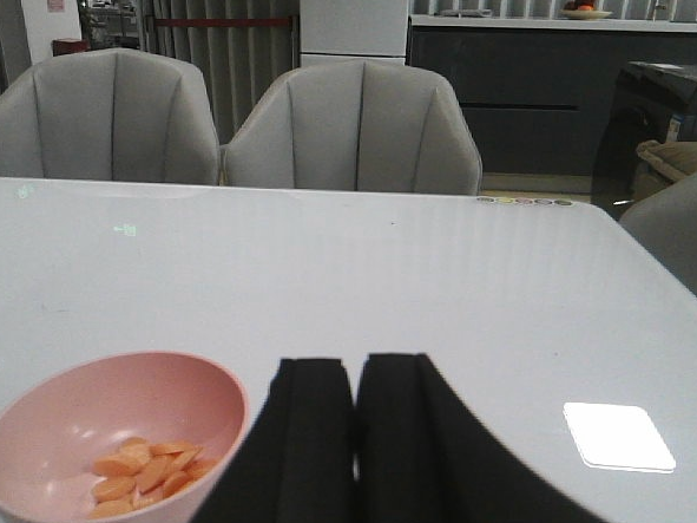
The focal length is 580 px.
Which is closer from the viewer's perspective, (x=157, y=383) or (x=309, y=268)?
(x=157, y=383)

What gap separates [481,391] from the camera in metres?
0.44

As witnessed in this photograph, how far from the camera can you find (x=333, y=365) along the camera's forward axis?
11.1 centimetres

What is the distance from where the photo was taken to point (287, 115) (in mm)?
1119

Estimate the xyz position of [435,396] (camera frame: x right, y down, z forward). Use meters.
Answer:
(0.015, 0.023, 0.099)

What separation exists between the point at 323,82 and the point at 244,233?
21.03 inches

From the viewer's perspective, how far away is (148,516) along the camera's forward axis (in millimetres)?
256

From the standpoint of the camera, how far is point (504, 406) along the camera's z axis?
42.3cm

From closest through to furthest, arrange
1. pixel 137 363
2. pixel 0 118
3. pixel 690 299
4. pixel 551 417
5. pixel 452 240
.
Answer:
1. pixel 137 363
2. pixel 551 417
3. pixel 690 299
4. pixel 452 240
5. pixel 0 118

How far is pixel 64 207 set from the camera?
78.3cm

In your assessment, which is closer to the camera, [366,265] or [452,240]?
[366,265]

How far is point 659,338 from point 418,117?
0.68 metres

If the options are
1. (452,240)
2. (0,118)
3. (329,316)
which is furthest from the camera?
(0,118)

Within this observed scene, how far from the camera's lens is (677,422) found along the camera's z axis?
41.4 cm

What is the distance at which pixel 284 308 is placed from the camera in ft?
1.78

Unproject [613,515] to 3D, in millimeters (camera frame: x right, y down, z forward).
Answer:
(150, 143, 338)

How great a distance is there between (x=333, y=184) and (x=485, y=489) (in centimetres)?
109.6

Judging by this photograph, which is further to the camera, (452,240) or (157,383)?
(452,240)

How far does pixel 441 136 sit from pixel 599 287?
522mm

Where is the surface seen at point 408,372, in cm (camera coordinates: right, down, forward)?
(1.1, 2.1, 11.2)

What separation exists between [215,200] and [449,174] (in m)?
0.43

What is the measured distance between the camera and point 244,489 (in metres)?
0.07

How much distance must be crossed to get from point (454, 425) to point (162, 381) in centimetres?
31.6
